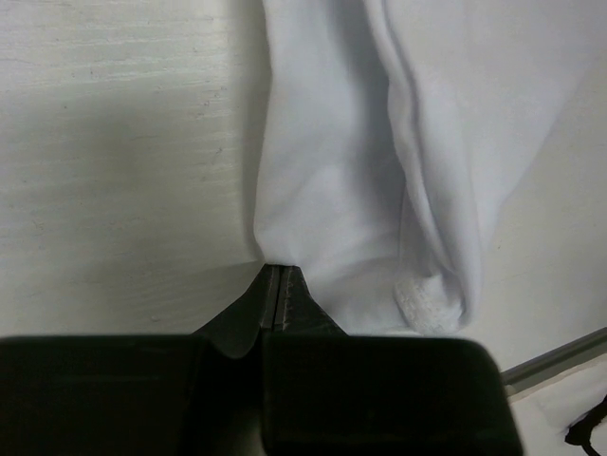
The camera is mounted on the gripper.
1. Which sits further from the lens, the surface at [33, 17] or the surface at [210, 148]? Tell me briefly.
The surface at [210, 148], by depth.
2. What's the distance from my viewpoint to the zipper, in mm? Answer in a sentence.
The camera can't see the zipper from here.
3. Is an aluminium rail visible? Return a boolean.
true
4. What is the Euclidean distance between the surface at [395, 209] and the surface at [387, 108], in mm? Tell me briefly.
~43 millimetres
